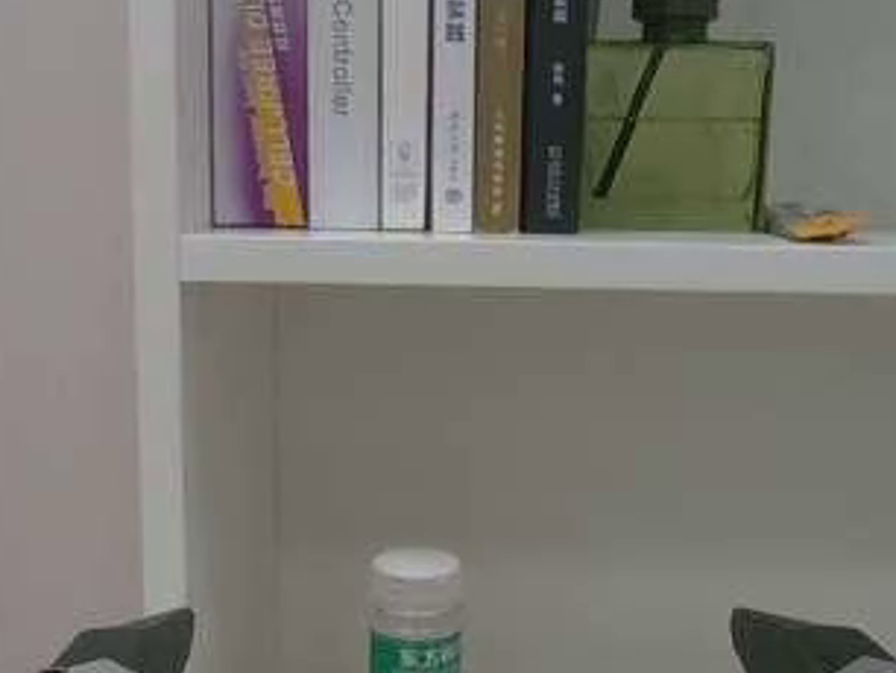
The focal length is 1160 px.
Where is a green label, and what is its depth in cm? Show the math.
Location: (417, 671)
Edge pixels: (370, 665), (461, 665)
Span in pixels = 461 - 370 = 91 px
Real span ~ 3.9 cm
Depth = focal length * real span / span in pixels = 1160 * 3.9 / 91 = 49.7 cm
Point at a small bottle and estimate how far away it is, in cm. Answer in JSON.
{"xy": [417, 613], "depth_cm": 49.0}
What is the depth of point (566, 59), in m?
0.482
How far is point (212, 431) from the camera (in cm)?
52.4
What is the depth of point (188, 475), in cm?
47.8
